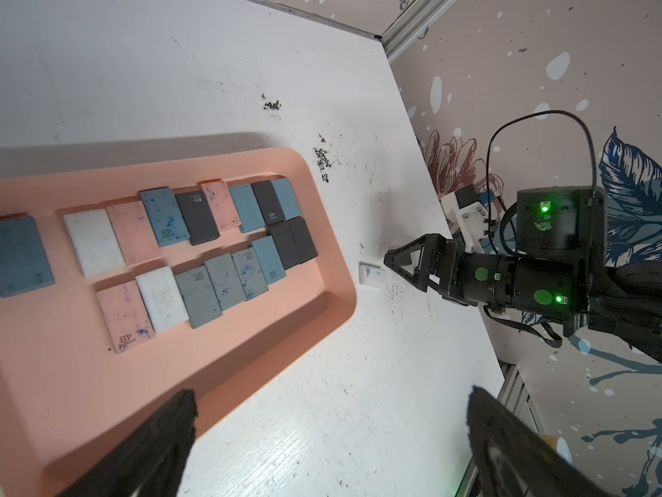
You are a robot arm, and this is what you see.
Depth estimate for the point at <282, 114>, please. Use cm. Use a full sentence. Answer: In camera coordinates, the point at <282, 114> has a depth of 35.7 cm.
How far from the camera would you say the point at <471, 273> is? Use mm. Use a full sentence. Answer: The range from the camera to the point at <471, 273> is 334 mm.
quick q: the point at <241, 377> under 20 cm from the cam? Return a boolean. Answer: false
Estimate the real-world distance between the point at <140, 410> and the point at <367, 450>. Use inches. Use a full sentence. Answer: In the real scene, the point at <140, 410> and the point at <367, 450> are separated by 9.7 in, point to point.
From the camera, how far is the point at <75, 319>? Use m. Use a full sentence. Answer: The distance between the lens and the point at <75, 319> is 0.194 m.
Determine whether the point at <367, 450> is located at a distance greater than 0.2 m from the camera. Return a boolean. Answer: true
